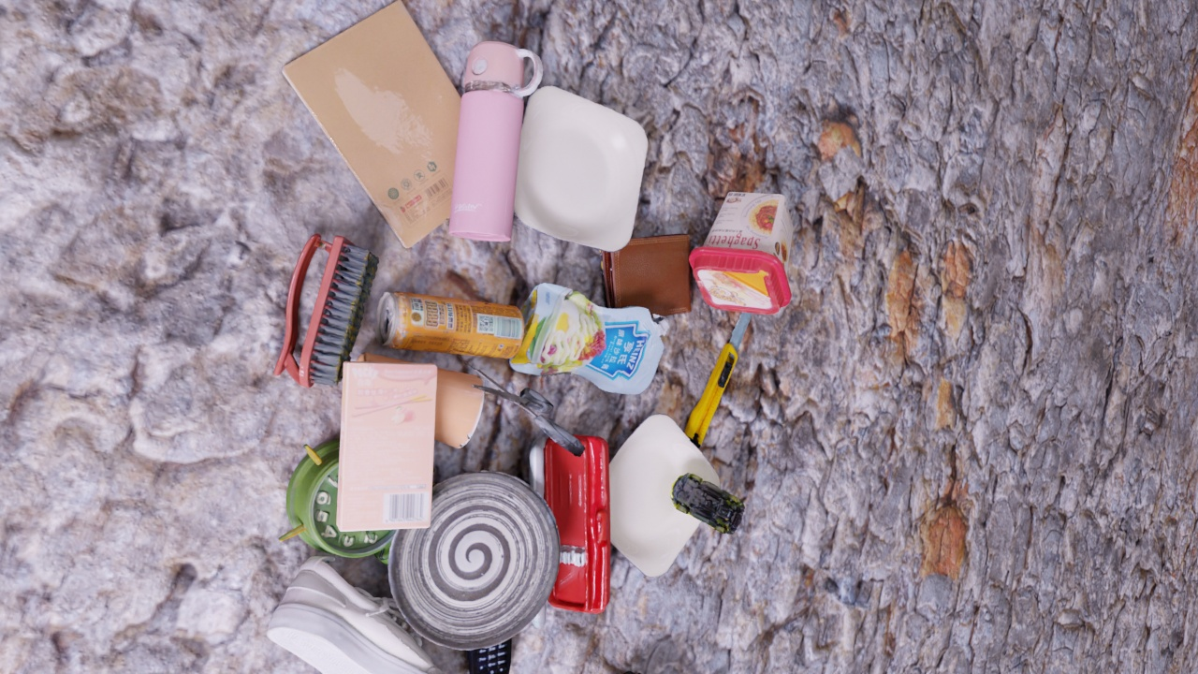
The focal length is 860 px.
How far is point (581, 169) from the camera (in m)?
0.955
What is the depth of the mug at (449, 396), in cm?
86.5
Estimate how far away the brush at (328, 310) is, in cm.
82.1
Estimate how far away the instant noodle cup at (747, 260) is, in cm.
106.4
